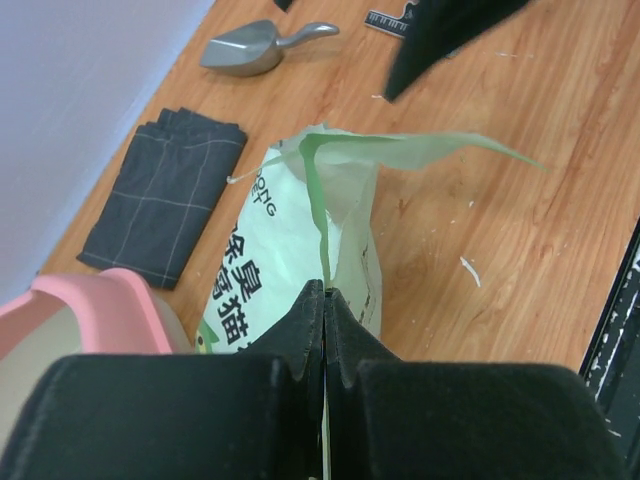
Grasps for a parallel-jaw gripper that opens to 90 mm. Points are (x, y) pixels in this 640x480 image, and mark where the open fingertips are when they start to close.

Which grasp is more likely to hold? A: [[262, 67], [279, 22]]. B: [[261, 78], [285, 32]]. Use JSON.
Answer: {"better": "B", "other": "finger_hits_object"}

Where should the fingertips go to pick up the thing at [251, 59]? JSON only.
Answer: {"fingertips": [[264, 77], [280, 31]]}

